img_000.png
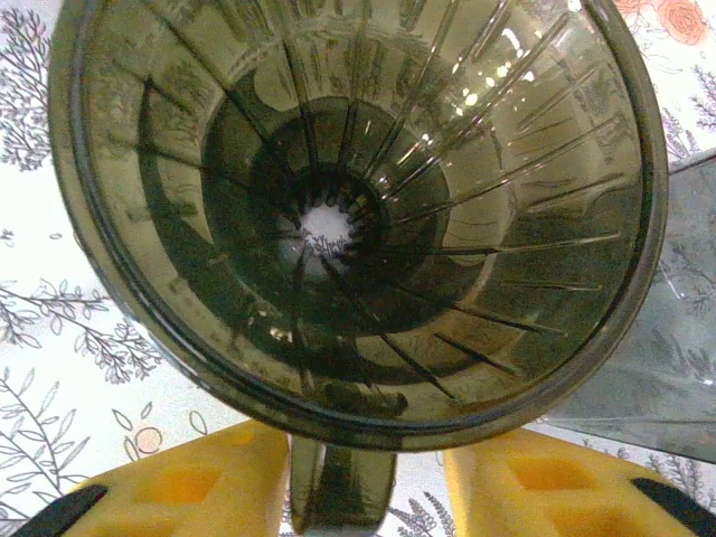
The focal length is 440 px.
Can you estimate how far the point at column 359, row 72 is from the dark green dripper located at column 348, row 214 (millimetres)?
43
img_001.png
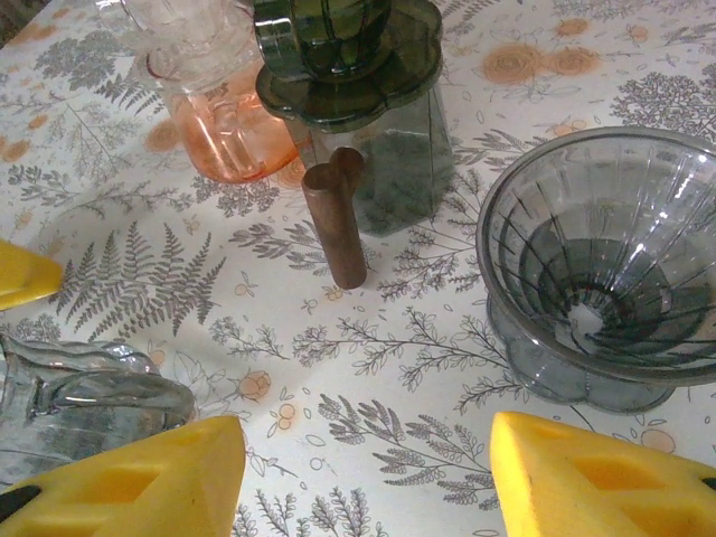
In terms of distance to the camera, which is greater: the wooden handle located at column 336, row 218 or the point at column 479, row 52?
point at column 479, row 52
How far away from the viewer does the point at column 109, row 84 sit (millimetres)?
447
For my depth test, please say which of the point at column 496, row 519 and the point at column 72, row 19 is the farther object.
point at column 72, row 19
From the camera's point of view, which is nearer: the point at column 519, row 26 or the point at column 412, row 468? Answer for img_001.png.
point at column 412, row 468
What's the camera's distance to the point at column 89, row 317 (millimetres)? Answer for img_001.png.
303
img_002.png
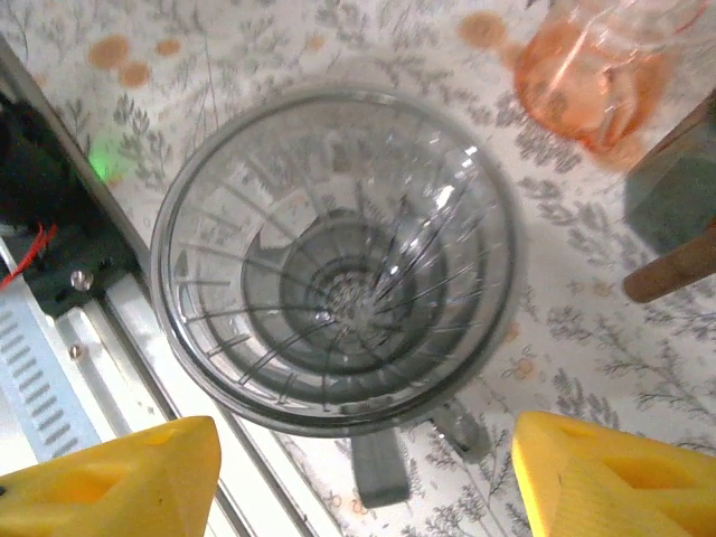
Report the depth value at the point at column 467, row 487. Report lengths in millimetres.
251
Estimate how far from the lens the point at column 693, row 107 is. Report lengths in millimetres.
323
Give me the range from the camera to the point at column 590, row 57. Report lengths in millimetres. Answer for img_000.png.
81
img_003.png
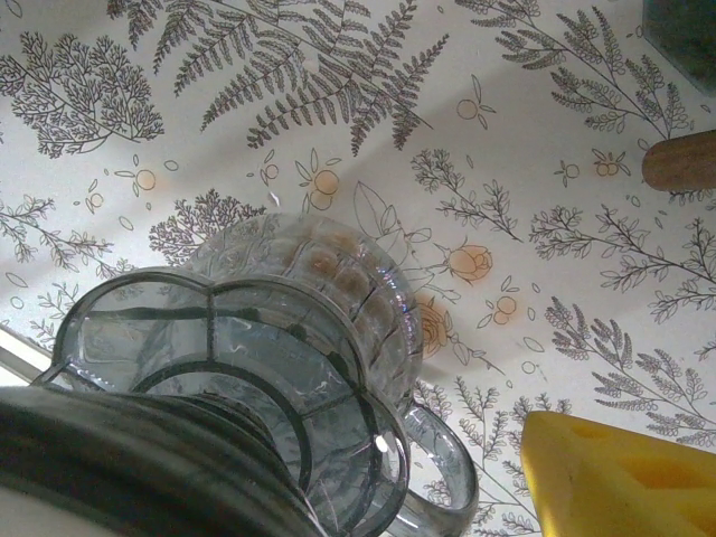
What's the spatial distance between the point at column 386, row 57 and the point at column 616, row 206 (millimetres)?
117
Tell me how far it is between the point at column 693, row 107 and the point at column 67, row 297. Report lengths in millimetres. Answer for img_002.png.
474
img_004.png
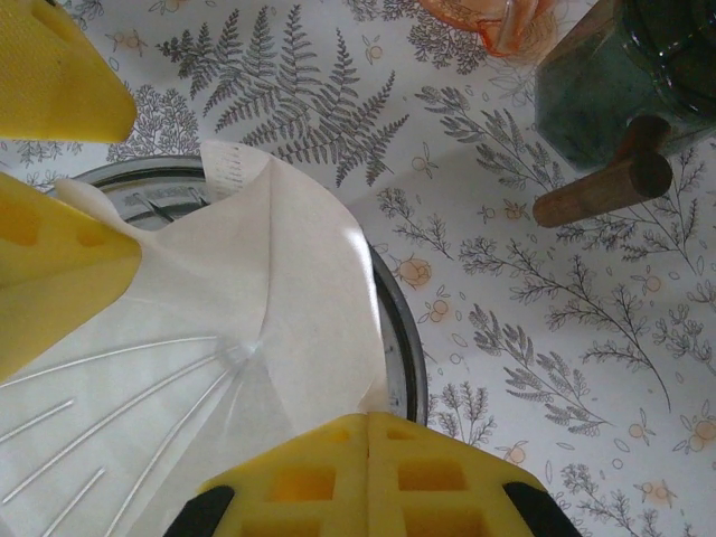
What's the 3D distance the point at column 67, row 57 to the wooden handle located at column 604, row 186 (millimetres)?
198
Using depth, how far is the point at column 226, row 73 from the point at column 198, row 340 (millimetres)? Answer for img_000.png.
69
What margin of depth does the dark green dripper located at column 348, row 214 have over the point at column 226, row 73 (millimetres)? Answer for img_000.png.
39
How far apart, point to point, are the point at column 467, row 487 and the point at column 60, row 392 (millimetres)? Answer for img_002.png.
269
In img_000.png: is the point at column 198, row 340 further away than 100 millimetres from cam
Nope.
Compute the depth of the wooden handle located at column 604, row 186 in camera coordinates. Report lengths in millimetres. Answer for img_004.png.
187
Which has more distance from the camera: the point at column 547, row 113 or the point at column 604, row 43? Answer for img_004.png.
point at column 547, row 113
